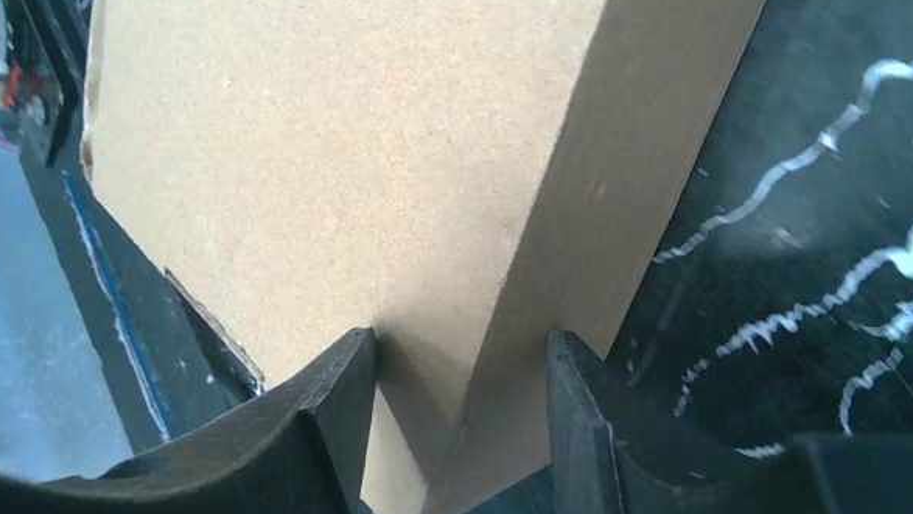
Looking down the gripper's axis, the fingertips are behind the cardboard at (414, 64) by 31 mm.
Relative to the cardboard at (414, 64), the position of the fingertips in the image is lower.
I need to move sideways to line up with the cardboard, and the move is 8 mm to the left.
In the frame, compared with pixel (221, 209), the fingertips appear lower.
